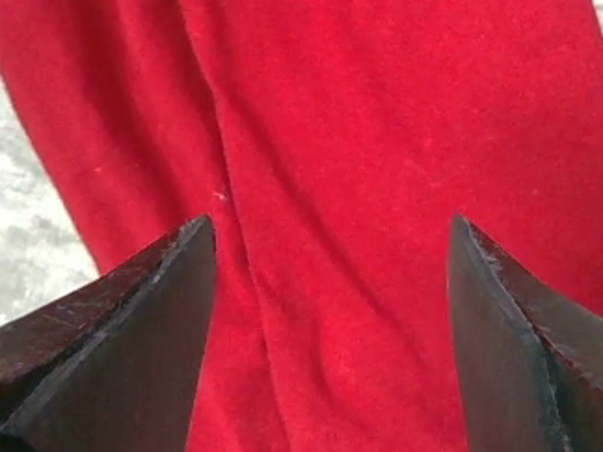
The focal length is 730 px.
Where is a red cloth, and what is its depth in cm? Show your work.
Location: (283, 0)
Edges: (59, 186), (599, 30)
Apparent span = √((599 − 59)² + (186 − 30)²) = 562 px
True span ≈ 19.5 cm
Depth = focal length × true span ÷ apparent span = 730 × 19.5 ÷ 562 = 25.3 cm
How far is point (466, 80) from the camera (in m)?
0.237
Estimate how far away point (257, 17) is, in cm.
24.9
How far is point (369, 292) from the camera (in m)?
0.251
